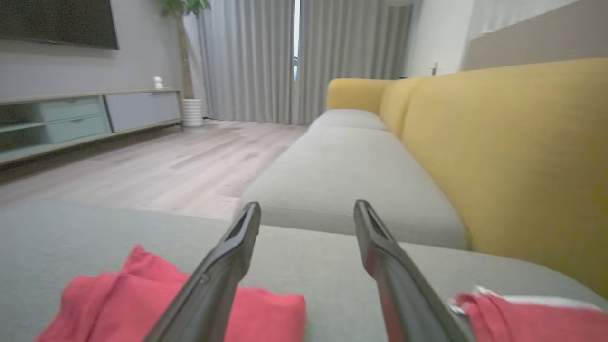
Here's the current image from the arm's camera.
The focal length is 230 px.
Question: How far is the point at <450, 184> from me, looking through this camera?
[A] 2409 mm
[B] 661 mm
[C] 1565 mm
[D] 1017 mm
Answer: B

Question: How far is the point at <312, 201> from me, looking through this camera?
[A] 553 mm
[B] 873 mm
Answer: A

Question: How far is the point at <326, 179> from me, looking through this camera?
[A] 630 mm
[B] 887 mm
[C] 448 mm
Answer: A

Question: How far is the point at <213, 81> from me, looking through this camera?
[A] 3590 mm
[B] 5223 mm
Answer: A

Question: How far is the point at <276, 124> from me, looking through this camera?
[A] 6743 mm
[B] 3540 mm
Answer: B

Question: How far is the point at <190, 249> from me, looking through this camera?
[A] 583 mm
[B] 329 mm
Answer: B

